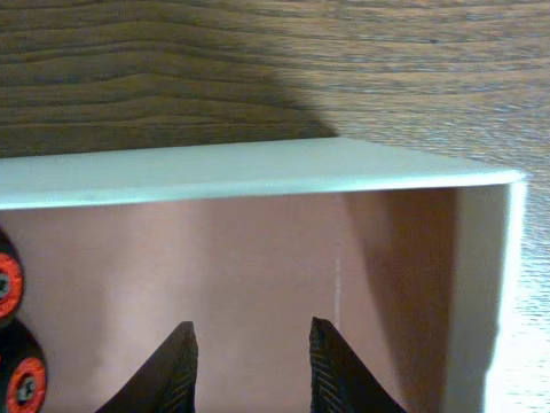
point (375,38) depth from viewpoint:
13 cm
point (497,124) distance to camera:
14 cm
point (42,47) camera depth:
12 cm
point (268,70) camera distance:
13 cm
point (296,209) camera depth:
14 cm
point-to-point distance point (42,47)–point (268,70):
8 cm
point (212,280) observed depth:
15 cm
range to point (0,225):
13 cm
